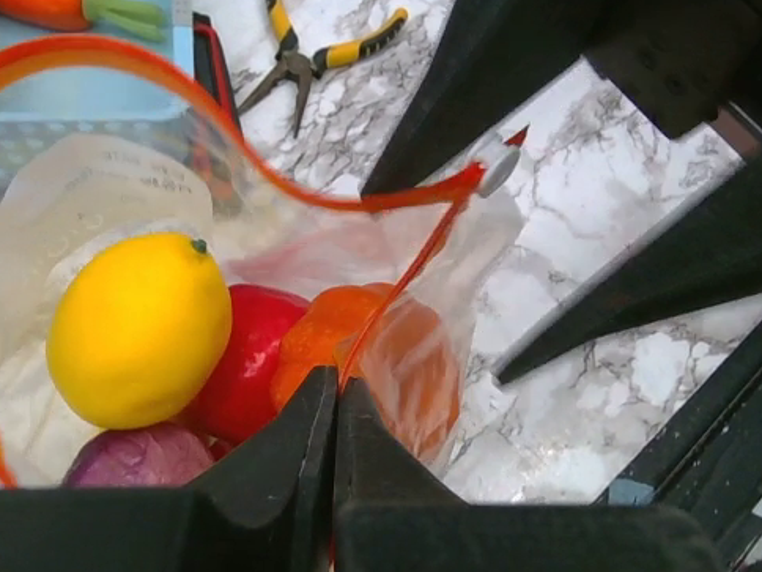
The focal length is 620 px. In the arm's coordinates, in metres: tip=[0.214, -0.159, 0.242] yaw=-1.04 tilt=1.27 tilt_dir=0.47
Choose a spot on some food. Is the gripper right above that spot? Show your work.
Food: at (137, 328)
Going straight down, the gripper lands at: (280, 493)
Gap right in the image ≈ -0.060 m
Gap up in the image ≈ 0.038 m
Image right, in the arm's axes = (cos(yaw), sin(yaw)) = (cos(-1.04), sin(-1.04)) = (0.506, -0.862)
Image up, in the arm's axes = (-sin(yaw), cos(yaw)) = (0.862, 0.506)
Move = gap right × image right + gap up × image up = -0.060 × (0.506, -0.862) + 0.038 × (0.862, 0.506) = (0.002, 0.071) m
Target = tip + move = (0.214, -0.159) + (0.002, 0.071) = (0.216, -0.088) m
Length of the move = √(0.002² + 0.071²) = 0.071 m
Lined up (within 0.02 m)? 0.071 ≥ 0.02, so no
